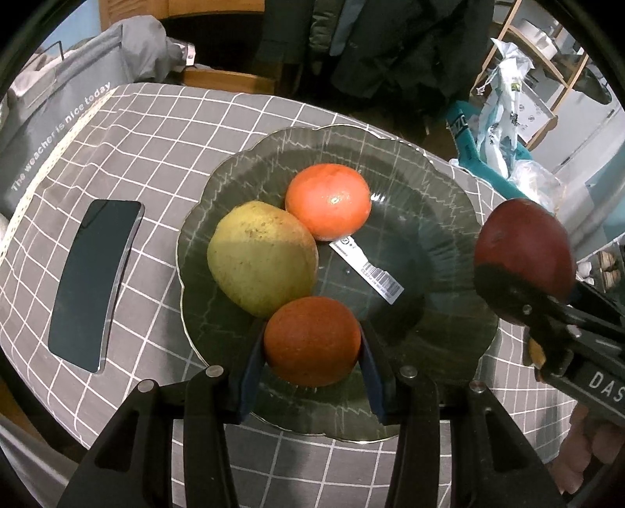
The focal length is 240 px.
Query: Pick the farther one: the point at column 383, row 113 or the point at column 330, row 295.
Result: the point at column 383, row 113
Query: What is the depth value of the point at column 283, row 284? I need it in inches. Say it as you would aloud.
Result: five inches
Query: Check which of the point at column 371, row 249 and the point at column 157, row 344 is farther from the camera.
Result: the point at column 371, row 249
